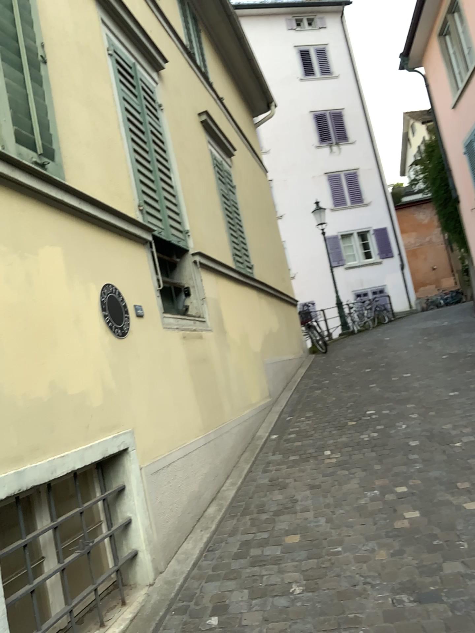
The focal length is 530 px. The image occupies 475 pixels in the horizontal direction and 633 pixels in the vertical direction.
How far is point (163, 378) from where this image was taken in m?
3.68

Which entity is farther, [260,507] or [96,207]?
[260,507]

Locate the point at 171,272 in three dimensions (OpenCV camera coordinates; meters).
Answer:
(-0.60, -0.38, 4.69)

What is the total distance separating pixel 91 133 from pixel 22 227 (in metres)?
1.29

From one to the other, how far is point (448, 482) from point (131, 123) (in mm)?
3596

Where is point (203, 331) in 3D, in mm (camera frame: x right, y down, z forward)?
(-315, 147, 4684)

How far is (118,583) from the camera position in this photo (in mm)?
2770

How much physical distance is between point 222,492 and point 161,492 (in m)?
0.98

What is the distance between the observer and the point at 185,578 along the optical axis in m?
2.92

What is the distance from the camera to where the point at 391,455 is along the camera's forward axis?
416 centimetres

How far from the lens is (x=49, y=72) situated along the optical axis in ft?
10.3

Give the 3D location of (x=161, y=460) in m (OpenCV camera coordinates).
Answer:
(-0.49, 0.91, 3.31)

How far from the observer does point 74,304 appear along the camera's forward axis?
2.83 metres

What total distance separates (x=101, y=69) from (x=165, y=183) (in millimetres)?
1234

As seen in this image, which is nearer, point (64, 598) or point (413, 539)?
point (64, 598)

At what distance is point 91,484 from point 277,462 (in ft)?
6.71

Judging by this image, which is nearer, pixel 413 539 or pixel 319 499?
pixel 413 539

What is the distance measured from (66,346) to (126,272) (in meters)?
1.01

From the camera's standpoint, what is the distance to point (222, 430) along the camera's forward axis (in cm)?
459

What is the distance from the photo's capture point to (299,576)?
8.89 feet

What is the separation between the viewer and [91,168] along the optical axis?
3.42 m

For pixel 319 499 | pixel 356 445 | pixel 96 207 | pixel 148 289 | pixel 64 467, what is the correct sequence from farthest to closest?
pixel 356 445, pixel 148 289, pixel 319 499, pixel 96 207, pixel 64 467

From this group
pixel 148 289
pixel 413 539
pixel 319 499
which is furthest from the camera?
pixel 148 289
